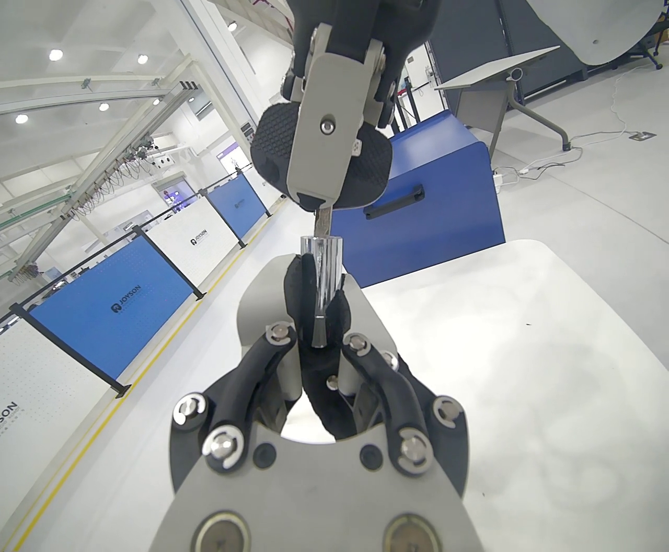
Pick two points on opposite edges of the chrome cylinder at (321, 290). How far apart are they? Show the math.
Actual size ≈ 5.0 cm
Endpoints: (321, 236), (321, 347)
Size in pixels = 347 - 236 = 111 px
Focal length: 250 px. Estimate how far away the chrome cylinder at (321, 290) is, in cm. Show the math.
Distance from the camera = focal length · actual size / size in pixels = 250 · 5.0 / 111 = 11.3 cm
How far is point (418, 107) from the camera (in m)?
4.104
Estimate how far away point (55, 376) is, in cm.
227.9
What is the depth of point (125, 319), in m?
2.816
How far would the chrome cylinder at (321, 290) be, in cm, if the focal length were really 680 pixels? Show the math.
Distance from the camera = focal length · actual size / size in pixels = 680 · 5.0 / 111 = 30.6 cm
